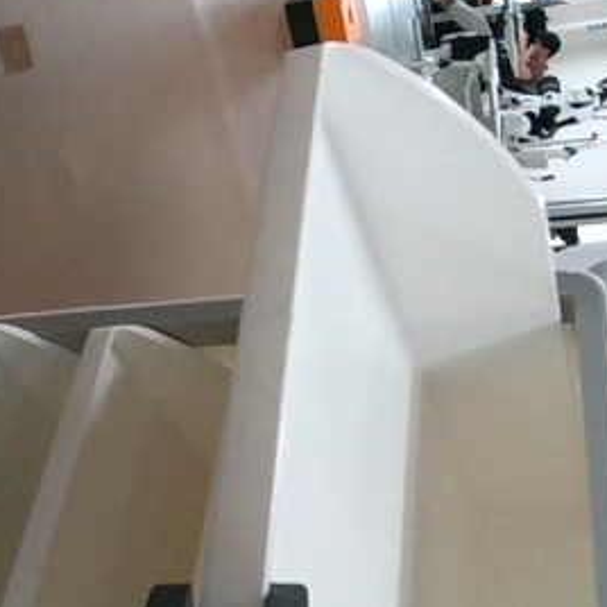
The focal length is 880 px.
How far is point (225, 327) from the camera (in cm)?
38.0
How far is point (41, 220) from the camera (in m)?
0.488
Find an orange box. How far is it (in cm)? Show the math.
Location: (325, 12)
Edge pixels: (289, 19), (356, 8)
Apparent size = sqrt((356 - 289)^2 + (19 - 8)^2) = 68 px
Real size: about 7.8 cm
Distance from the camera = focal length * real size / apparent size = 880 * 7.8 / 68 = 100.9 cm
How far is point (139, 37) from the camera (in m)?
0.623
